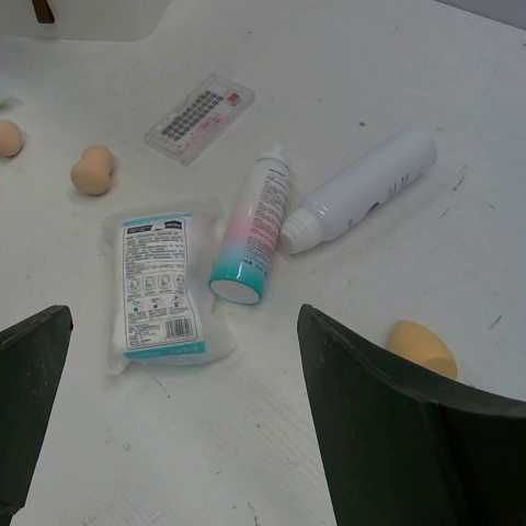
<question>If the image were flipped horizontally, which would be further left, the pink-teal tube seen at <251, 229> or the sachet seen at <160, 285>?
1) the sachet 2) the pink-teal tube</question>
<answer>2)</answer>
<question>Choose false or true: the sachet seen at <160, 285> is to the right of the pink-teal tube seen at <251, 229>.
1) true 2) false</question>
<answer>2)</answer>
